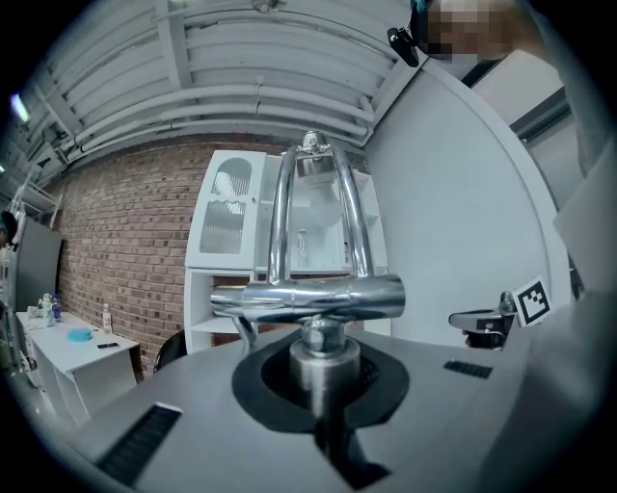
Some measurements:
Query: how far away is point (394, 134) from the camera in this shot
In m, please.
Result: Roughly 0.988 m
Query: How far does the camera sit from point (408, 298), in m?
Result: Roughly 0.924 m
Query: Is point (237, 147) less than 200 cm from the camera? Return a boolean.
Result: True
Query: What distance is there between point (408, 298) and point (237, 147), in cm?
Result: Roughly 182.4 cm
